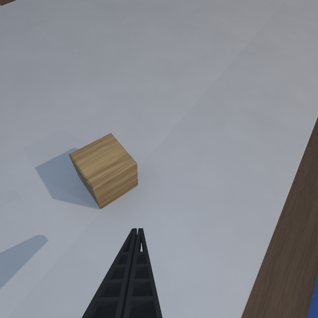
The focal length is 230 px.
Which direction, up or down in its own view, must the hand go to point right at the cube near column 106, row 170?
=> Up.
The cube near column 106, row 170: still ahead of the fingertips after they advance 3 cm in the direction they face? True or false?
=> True.
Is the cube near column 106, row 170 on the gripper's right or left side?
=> Left.
